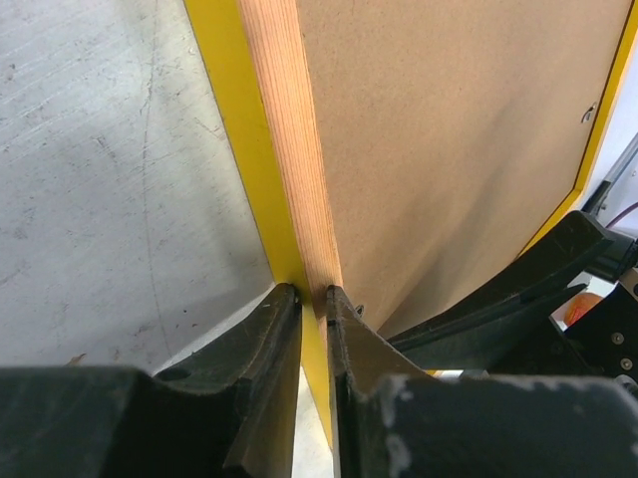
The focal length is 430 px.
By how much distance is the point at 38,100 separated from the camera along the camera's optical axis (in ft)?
0.27

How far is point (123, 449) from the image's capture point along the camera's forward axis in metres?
0.03

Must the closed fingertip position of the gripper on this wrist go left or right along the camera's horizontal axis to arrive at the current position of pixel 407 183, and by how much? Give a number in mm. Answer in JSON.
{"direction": "right", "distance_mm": 39}

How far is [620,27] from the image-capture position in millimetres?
307

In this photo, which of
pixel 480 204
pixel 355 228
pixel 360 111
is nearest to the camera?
pixel 360 111

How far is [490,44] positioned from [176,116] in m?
0.14

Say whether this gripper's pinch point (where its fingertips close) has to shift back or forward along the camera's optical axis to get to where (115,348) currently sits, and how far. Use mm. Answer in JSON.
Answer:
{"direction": "back", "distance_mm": 32}

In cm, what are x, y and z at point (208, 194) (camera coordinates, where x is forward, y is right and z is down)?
(11.9, -3.0, -1.2)

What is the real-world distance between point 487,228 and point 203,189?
212mm

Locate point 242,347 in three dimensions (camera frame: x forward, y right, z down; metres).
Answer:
(0.089, -0.016, 0.022)

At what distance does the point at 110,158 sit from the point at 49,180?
13 millimetres

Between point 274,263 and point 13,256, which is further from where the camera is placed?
point 274,263

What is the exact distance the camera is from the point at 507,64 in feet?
0.66

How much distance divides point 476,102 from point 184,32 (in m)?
0.14

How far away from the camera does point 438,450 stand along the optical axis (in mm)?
29

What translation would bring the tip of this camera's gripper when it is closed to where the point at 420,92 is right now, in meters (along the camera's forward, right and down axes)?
(0.007, 0.040, -0.072)

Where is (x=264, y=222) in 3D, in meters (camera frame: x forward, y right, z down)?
(0.132, -0.016, -0.005)

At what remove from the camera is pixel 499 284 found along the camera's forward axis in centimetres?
20.7

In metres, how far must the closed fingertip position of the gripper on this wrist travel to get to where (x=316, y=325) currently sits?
0.01

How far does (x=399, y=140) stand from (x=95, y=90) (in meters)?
0.10

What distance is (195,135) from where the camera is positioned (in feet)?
0.36

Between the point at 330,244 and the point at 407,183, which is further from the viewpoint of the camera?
the point at 407,183

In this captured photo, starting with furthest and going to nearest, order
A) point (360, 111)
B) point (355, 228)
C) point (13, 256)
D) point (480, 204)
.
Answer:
point (480, 204) → point (355, 228) → point (360, 111) → point (13, 256)

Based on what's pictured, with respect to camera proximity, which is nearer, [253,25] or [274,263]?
[253,25]

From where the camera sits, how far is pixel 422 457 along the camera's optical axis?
0.03 metres

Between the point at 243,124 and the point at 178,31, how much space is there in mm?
25

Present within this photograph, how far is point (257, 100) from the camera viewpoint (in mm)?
99
